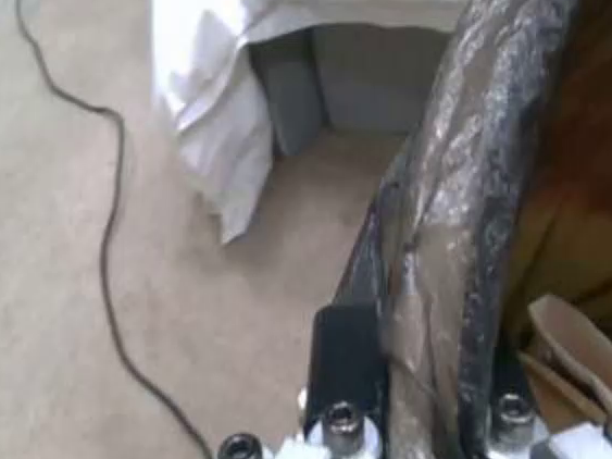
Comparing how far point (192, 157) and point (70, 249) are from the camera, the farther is point (70, 249).
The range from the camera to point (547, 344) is 21 centimetres.
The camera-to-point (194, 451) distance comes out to 62 centimetres.
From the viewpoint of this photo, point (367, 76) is 80 centimetres away.
